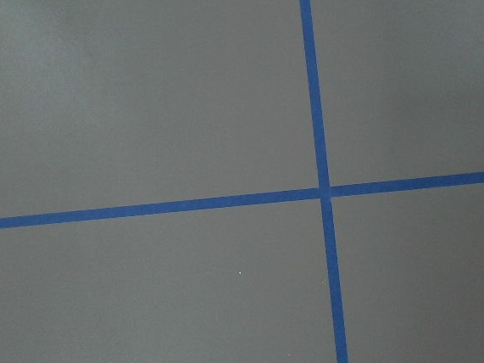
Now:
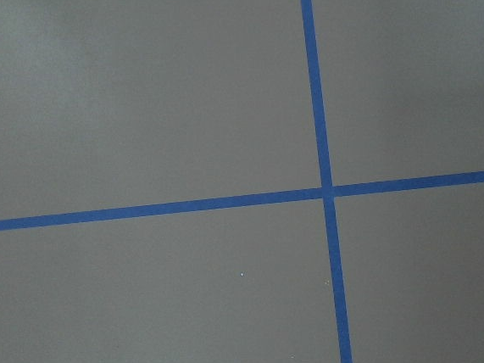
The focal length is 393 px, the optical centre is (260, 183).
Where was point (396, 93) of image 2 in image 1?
[393, 95]
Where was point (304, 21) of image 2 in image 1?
[303, 23]
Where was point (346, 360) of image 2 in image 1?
[342, 359]
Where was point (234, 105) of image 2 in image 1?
[233, 106]
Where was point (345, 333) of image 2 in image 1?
[341, 332]
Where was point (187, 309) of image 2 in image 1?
[185, 308]
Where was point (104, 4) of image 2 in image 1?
[106, 5]
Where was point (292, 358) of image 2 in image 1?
[288, 356]
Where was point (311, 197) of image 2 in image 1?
[309, 197]
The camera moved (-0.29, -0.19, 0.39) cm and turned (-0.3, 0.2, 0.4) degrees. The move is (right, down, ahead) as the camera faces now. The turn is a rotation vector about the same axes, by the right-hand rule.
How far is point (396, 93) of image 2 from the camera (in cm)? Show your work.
Same point in image 1: (393, 95)
Lens distortion: small
Corrected for the turn = (393, 95) rotated by (0.3, -0.2, -0.4) degrees = (391, 92)
Parallax in x = 391 - 396 = -5 px, too small to triangulate
Depth ≈ 36.4 cm
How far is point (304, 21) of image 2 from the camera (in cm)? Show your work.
Same point in image 1: (303, 23)
Lens distortion: small
Corrected for the turn = (303, 23) rotated by (0.3, -0.2, -0.4) degrees = (301, 20)
Parallax in x = 301 - 304 = -3 px, too small to triangulate
Depth ≈ 37.3 cm
